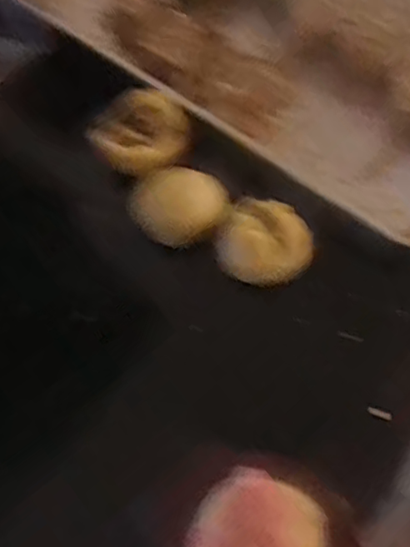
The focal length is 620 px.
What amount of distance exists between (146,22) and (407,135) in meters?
0.295

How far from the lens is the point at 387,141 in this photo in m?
0.635

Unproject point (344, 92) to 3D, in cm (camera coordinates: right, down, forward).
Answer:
(15.0, -19.5, 64.7)

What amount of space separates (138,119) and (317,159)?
190 millimetres

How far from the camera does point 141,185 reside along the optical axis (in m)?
0.609

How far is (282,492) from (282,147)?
340mm

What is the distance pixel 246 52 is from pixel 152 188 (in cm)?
19.5

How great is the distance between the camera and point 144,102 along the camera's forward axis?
613mm

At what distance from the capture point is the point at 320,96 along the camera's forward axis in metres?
0.654

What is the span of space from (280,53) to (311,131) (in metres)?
0.094

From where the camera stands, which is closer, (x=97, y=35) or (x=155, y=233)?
(x=155, y=233)

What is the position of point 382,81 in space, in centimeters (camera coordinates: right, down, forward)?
(18.5, -20.1, 62.4)

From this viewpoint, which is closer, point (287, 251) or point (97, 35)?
point (287, 251)

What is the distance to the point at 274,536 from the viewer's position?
48.3 cm

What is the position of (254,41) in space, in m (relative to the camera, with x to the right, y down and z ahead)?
(0.054, -0.254, 0.662)

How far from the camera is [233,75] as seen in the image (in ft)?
2.147

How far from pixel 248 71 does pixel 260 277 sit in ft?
0.785

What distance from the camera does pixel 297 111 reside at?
651 mm

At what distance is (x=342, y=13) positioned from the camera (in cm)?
62.6

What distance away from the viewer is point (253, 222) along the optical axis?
0.563 meters

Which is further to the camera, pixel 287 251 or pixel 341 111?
pixel 341 111
